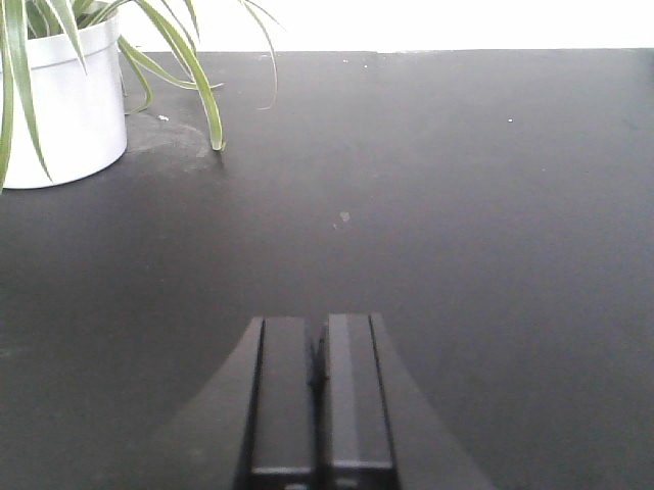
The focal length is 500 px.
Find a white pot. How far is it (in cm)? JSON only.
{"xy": [78, 104], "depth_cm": 43.0}
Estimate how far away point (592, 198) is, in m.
0.42
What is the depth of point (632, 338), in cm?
29.6
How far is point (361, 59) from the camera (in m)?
0.76
